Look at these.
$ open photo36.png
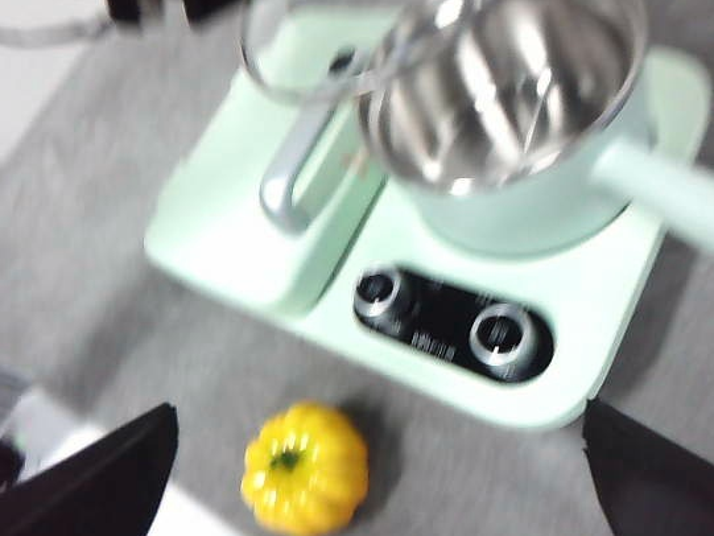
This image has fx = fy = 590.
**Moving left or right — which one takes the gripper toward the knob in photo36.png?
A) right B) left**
A

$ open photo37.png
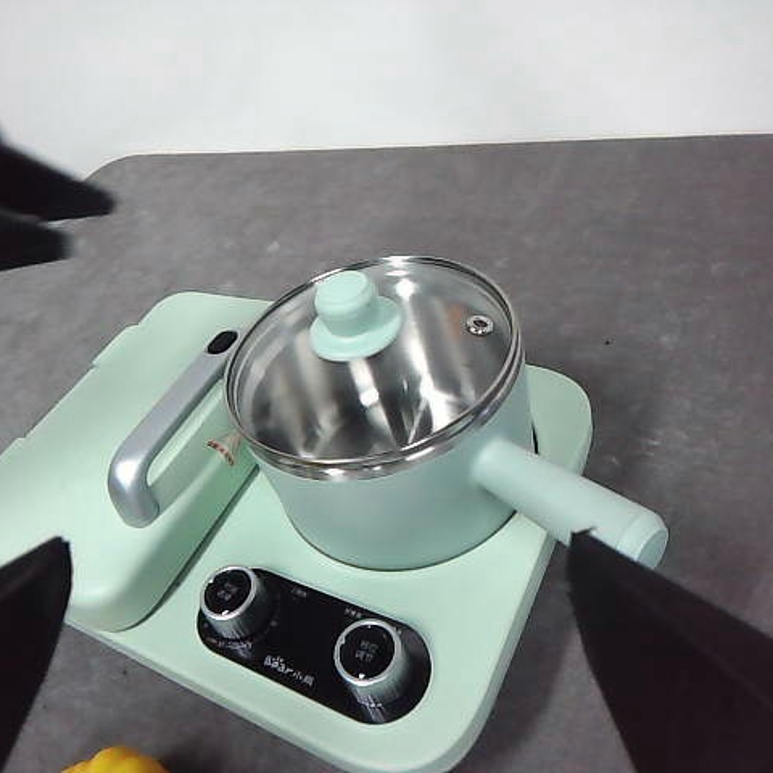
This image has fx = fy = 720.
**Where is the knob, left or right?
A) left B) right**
A

